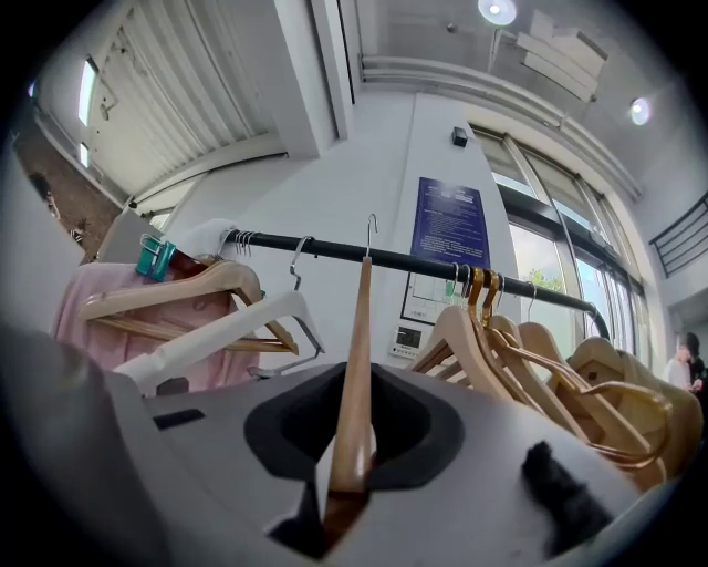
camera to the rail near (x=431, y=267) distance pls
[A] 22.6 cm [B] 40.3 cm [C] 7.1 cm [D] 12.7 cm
A

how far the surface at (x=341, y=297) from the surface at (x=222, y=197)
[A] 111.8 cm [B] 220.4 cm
A

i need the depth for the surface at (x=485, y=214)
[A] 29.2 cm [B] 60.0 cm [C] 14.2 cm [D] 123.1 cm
B

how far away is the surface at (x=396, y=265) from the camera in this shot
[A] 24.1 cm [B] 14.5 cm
A

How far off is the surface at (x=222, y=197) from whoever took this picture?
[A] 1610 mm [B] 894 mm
B

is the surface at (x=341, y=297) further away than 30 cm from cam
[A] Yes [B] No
A

